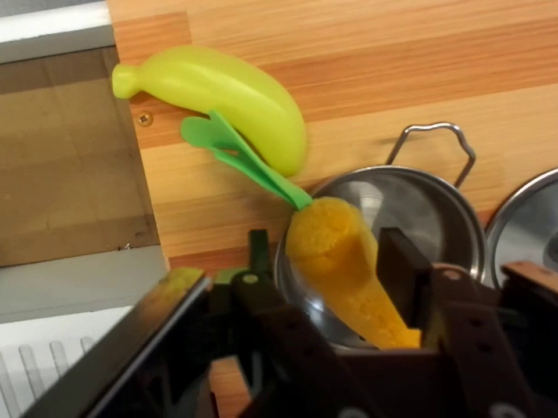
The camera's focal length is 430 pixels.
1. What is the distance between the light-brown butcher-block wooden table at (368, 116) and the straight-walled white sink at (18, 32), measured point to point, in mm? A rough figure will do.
188
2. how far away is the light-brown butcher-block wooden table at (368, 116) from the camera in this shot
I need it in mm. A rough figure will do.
224
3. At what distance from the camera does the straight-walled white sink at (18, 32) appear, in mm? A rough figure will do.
217
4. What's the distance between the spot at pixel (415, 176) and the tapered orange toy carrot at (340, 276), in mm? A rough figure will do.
68
